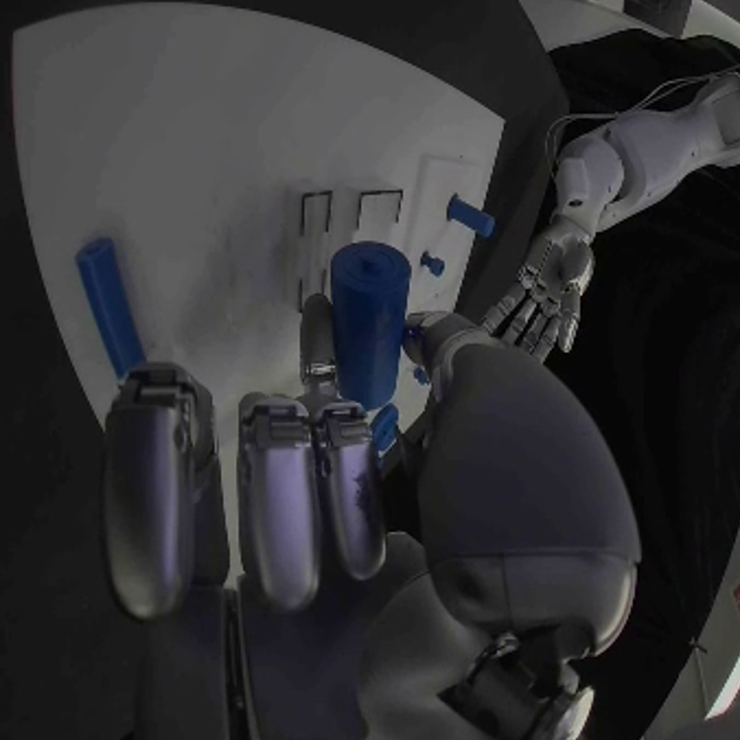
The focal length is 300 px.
Prompt: which one closer to camera, the spot at pixel x=528, y=189 or the spot at pixel x=276, y=178?
[A] the spot at pixel x=276, y=178 [B] the spot at pixel x=528, y=189
Response: A

Prompt: I wonder if the spot at pixel x=366, y=110 is further away from the camera than the spot at pixel x=421, y=239.
[A] No [B] Yes
Response: A

Prompt: Depth of the spot at pixel x=220, y=366 from the viewer?
[A] 0.082 m [B] 0.295 m [C] 0.156 m
Response: C

Prompt: Say the depth of the spot at pixel x=513, y=60.
[A] 0.160 m [B] 0.229 m
Response: B

